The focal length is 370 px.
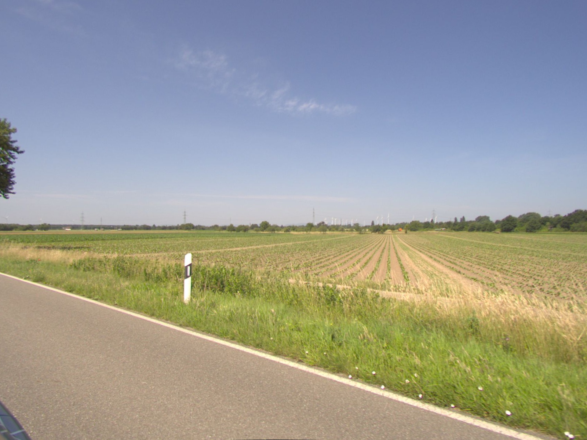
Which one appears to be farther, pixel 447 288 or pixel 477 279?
pixel 477 279

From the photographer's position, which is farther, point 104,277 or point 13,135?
point 13,135

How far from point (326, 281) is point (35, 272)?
973 centimetres

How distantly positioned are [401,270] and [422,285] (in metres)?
8.50

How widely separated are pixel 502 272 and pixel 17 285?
2316cm

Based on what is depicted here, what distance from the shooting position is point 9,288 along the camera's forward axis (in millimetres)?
9006

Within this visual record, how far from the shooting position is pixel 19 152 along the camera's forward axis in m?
34.3

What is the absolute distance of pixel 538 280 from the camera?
18.6 m

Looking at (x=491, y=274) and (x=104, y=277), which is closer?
(x=104, y=277)

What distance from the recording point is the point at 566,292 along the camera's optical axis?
46.5 ft

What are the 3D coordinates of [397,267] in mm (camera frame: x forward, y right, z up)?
(26007, 7295, -3257)

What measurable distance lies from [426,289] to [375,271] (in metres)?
7.99

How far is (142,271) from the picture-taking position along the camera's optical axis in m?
10.8

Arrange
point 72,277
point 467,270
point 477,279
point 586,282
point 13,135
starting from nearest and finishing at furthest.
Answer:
point 72,277 < point 477,279 < point 586,282 < point 467,270 < point 13,135

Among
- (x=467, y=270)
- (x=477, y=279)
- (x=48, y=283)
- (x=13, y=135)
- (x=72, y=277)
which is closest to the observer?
(x=48, y=283)

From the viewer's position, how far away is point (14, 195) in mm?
31267

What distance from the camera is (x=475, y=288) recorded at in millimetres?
14899

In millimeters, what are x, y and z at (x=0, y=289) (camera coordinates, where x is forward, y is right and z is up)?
(8827, -7318, -1682)

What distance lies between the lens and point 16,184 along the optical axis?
31668 mm

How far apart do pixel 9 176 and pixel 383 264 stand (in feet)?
108

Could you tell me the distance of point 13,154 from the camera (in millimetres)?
33821

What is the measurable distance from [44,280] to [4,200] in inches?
1080

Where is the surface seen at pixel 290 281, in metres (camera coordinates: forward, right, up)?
(15.07, -0.14, -2.44)
